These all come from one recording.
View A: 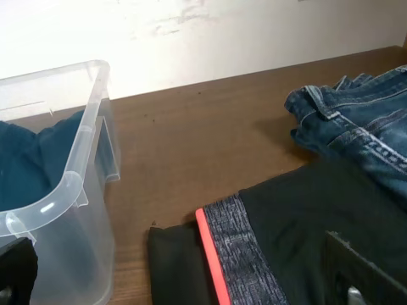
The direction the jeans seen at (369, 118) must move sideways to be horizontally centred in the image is left.
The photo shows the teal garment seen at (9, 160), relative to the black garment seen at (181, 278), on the left.
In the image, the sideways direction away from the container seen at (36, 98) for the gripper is right.
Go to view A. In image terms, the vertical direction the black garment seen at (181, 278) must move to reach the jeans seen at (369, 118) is up.
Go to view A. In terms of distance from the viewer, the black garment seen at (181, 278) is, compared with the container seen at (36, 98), closer.
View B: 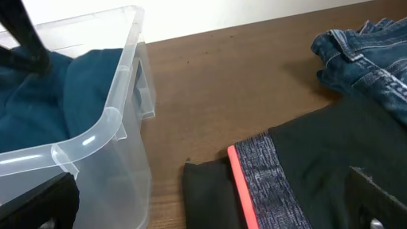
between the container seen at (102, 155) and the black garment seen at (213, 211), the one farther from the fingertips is the black garment.
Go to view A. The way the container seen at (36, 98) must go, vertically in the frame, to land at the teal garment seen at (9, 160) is down.
